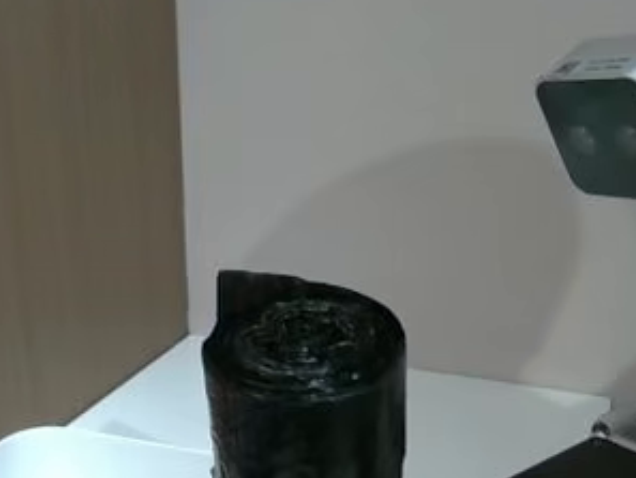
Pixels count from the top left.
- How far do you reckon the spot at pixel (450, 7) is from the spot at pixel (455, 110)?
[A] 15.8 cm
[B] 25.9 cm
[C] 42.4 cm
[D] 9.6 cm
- [D]
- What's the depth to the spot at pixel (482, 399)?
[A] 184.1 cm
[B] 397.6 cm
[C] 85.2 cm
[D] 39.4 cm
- [C]
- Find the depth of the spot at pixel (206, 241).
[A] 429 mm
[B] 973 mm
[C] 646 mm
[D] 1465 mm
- [B]
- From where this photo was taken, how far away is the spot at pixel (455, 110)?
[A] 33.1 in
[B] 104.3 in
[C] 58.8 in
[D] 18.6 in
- [A]
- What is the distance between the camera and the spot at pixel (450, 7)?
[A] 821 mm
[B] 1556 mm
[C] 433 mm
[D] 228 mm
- [A]
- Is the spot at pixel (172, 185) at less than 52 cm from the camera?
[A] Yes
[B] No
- [B]
